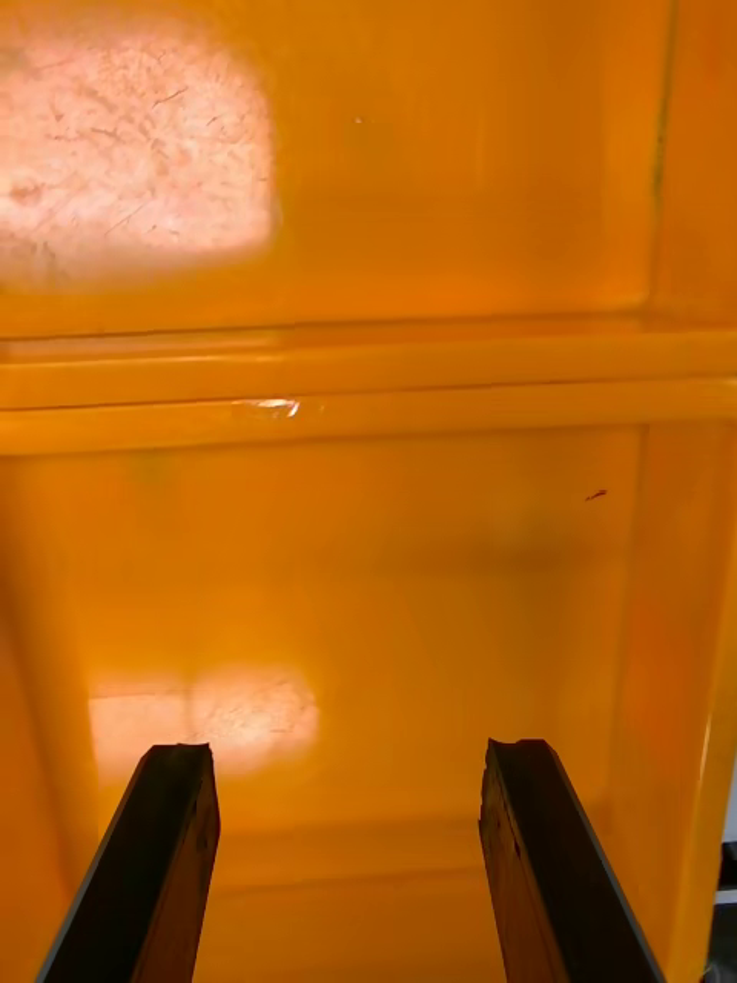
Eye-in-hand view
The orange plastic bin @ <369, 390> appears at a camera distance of 20 centimeters.
